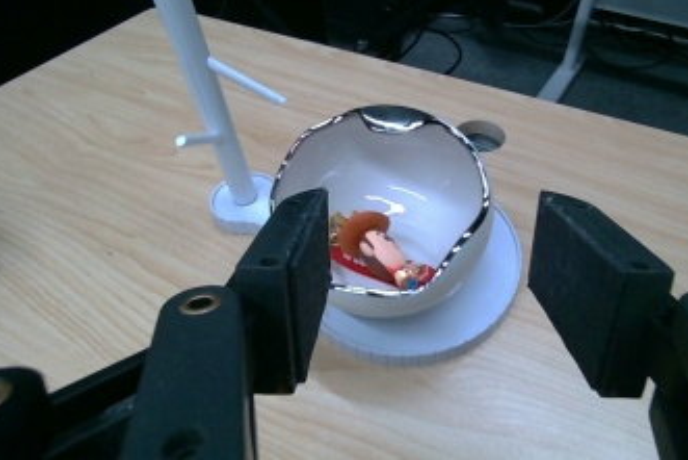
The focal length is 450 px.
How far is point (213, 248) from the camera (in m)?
0.36
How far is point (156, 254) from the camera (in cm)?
35.7
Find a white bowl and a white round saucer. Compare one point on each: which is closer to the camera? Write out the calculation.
White bowl: at (393, 163), depth ≈ 33.3 cm
White round saucer: at (429, 336), depth ≈ 28.7 cm
Compare the depths: 28.7 < 33.3
Closer to the camera: white round saucer
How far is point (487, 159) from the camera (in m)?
0.42
